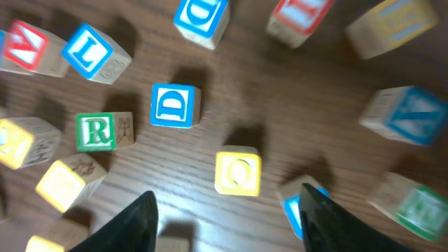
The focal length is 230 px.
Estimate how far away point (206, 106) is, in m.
0.190
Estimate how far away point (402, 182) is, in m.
0.162
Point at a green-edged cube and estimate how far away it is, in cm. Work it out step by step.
Position in the image: (105, 129)
Endpoints: (104, 112), (105, 149)
Span in the image = sqrt((105 - 104)**2 + (149 - 112)**2) = 37 px
Physical span ~ 2.7 cm
Depth = focal length * physical span / span in the image = 230 * 2.7 / 37 = 16.8 cm
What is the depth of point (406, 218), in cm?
15.2
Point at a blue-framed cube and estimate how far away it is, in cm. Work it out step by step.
Position in the image: (175, 98)
Endpoints: (174, 126), (177, 84)
Span in the image = sqrt((177 - 174)**2 + (126 - 84)**2) = 42 px
Physical span ~ 3.0 cm
Depth = focal length * physical span / span in the image = 230 * 3.0 / 42 = 16.4 cm
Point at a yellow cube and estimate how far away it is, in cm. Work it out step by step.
Position in the image: (239, 159)
Endpoints: (215, 169), (260, 171)
Span in the image = sqrt((260 - 215)**2 + (171 - 169)**2) = 45 px
Physical span ~ 3.2 cm
Depth = focal length * physical span / span in the image = 230 * 3.2 / 45 = 16.4 cm
